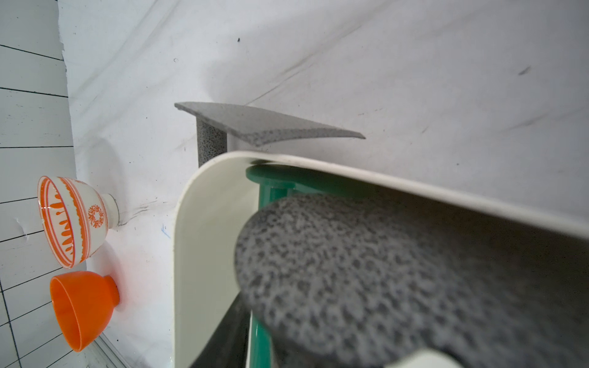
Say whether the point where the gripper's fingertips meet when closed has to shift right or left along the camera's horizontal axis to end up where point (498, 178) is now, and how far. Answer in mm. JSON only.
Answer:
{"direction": "right", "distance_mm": 104}

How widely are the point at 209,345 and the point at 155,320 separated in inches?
12.36

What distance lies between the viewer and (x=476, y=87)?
0.330 feet

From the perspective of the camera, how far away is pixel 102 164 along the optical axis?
304 millimetres

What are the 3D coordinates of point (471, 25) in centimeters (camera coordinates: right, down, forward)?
(8.9, -7.1, 9.8)

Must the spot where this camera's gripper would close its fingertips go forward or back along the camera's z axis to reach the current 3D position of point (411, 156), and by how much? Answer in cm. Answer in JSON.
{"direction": "forward", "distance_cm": 2.3}

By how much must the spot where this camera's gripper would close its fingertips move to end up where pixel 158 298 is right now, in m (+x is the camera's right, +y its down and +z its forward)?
(-0.176, 0.096, 0.187)

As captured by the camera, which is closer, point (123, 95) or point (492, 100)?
point (492, 100)

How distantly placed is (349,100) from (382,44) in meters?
0.031

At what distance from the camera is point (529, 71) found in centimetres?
9.2

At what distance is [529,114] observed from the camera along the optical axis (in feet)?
0.307

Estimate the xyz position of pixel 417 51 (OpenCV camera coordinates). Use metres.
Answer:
(0.070, -0.066, 0.109)

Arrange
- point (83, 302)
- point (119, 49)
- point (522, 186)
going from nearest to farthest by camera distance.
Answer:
point (522, 186)
point (119, 49)
point (83, 302)

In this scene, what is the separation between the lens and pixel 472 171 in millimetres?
106

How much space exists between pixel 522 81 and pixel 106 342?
2.105ft

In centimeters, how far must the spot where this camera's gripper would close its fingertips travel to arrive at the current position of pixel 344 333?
5.3

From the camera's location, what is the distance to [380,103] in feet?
0.398

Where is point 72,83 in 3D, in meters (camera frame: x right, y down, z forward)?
(-0.327, -0.144, 0.314)

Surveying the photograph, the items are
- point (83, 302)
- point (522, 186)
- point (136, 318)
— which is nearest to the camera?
point (522, 186)

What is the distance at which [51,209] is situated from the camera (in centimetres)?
27.8

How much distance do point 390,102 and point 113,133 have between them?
33.3 cm

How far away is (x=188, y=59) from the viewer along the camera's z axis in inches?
7.51

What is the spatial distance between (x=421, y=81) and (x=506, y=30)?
1.38 inches

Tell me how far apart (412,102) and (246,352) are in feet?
0.461

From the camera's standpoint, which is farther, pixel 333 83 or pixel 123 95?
pixel 123 95

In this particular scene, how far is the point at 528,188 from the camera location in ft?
0.319

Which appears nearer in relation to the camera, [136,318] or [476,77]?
[476,77]
